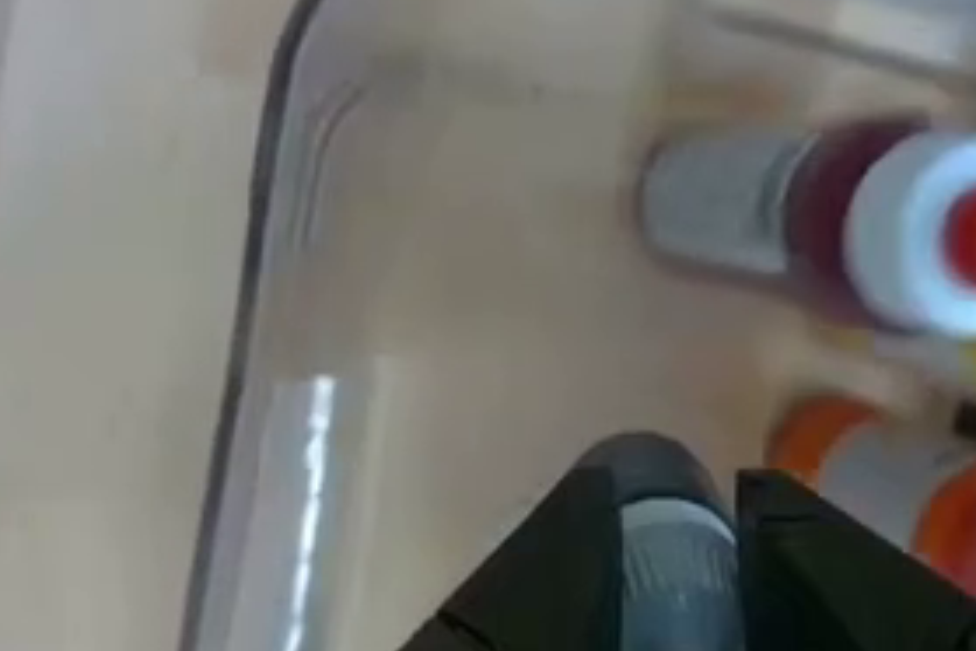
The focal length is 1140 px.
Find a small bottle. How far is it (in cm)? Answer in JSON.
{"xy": [900, 218], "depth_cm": 15.1}
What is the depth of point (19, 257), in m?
0.211
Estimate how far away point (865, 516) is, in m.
0.216
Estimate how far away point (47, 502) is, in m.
0.219
